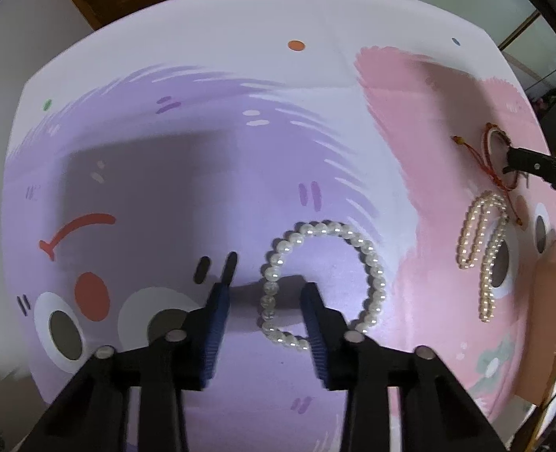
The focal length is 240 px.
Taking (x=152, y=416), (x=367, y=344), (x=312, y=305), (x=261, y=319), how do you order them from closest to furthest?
(x=152, y=416), (x=367, y=344), (x=312, y=305), (x=261, y=319)

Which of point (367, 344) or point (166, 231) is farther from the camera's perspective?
point (166, 231)

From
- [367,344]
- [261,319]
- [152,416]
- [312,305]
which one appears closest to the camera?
[152,416]

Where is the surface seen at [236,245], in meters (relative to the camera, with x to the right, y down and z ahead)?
(-0.022, 0.010, 0.129)

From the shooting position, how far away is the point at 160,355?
0.208 feet

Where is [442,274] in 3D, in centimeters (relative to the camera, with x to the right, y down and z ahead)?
(11.1, 3.2, 13.4)

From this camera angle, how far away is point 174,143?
132 millimetres

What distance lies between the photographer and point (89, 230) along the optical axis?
0.124 meters

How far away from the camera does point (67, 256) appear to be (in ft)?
0.397

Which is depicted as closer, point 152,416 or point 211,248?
point 152,416

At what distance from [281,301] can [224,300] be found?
3.2 cm

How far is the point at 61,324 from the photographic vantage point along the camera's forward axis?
0.380ft

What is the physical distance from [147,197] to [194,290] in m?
0.061

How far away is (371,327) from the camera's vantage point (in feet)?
0.424

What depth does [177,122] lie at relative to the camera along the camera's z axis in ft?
0.436

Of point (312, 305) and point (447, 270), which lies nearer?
point (312, 305)

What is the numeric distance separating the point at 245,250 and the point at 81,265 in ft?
0.371

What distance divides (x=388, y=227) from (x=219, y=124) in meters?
0.117

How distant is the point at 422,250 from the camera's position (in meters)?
0.135

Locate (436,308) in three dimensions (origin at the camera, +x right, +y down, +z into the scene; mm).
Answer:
(108, 55, 132)

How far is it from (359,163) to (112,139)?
161mm

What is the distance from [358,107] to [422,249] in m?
0.099

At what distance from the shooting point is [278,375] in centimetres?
12.4
